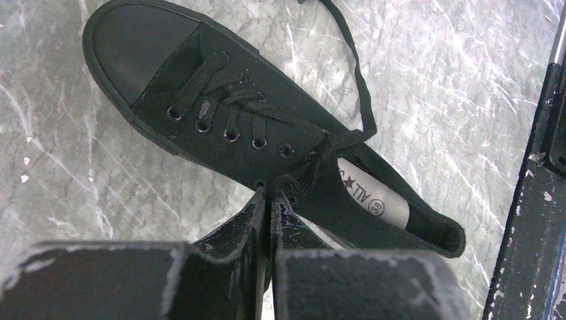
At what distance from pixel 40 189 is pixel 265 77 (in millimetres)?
154

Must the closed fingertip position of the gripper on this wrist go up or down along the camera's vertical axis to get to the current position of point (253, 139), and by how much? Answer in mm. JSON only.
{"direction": "up", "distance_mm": 30}

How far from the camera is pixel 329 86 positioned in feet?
0.772

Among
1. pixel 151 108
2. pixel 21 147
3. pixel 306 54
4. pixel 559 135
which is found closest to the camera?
pixel 151 108

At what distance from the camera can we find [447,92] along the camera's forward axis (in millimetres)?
268

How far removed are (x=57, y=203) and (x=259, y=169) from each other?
0.129m

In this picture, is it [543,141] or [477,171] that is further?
[543,141]

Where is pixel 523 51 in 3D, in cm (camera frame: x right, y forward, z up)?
(25.6, 30.2, 11.8)

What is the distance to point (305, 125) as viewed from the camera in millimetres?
159

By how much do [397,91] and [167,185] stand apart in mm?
203

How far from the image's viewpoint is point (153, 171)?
0.193m

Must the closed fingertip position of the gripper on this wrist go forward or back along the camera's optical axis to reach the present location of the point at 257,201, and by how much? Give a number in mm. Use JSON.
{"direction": "back", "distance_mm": 25}

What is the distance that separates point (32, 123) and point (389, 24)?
284 millimetres

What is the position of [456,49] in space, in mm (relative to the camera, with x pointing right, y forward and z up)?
(170, 277, 109)

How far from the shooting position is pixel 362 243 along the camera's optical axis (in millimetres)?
163

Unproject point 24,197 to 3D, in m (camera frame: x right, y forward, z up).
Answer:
(-0.156, 0.172, -0.022)

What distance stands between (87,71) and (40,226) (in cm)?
10.2

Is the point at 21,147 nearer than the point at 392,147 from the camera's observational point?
Yes

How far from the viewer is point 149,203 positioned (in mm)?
190

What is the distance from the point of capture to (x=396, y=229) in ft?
0.527

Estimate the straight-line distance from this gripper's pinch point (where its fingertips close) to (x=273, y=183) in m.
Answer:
0.010

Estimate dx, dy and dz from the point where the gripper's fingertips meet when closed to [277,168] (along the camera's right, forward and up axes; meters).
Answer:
(0.004, 0.010, 0.014)

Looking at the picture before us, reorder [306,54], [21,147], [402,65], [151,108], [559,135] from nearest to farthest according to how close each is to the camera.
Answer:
[151,108]
[21,147]
[306,54]
[402,65]
[559,135]

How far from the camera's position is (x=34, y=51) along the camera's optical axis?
0.182 metres

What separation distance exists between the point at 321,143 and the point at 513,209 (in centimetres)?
24.4

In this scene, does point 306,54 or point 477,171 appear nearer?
point 306,54

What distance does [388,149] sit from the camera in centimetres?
24.3
